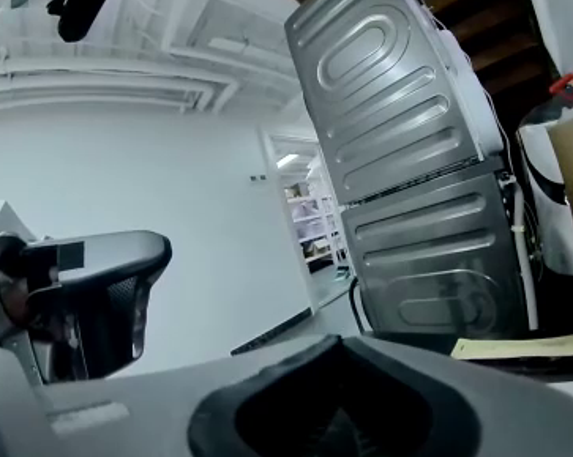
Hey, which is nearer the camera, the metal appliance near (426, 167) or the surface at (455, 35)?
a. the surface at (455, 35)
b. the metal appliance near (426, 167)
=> b.
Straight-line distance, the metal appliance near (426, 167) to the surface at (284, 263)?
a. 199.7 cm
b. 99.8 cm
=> a.
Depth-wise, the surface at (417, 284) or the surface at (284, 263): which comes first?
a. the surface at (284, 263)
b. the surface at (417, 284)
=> b.
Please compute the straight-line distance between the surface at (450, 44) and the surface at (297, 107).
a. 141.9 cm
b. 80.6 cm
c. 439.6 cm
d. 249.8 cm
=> d.
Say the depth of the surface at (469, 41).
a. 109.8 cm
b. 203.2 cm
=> a.
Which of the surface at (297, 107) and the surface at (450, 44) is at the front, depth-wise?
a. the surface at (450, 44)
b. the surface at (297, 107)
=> a.
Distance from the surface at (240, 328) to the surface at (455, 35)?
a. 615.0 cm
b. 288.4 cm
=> b.
